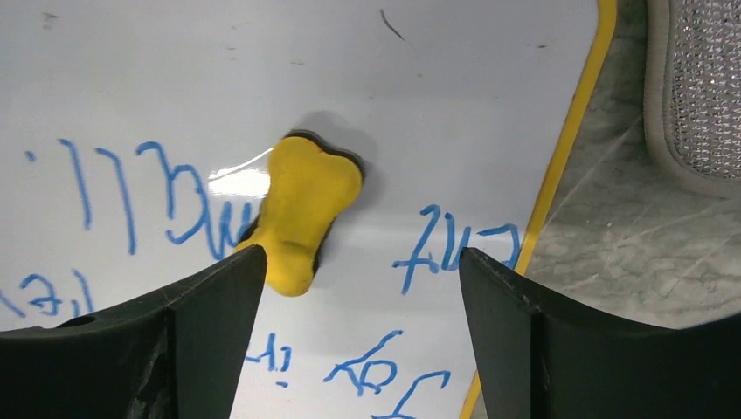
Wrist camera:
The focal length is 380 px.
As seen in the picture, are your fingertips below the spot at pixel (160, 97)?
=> Yes
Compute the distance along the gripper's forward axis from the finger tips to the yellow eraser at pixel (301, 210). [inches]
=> 0.9 inches
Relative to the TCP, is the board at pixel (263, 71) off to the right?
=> No
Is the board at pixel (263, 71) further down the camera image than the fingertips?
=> No
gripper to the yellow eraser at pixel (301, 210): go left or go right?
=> Left
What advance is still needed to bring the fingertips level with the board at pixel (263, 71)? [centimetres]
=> 5.7 centimetres
